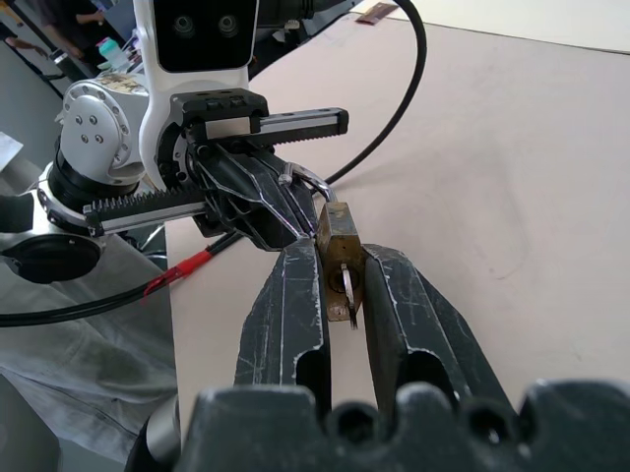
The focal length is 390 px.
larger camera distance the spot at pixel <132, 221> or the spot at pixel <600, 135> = spot at pixel <600, 135>
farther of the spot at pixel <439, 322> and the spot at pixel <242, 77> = spot at pixel <242, 77>
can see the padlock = YES
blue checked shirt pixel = no blue checked shirt in view
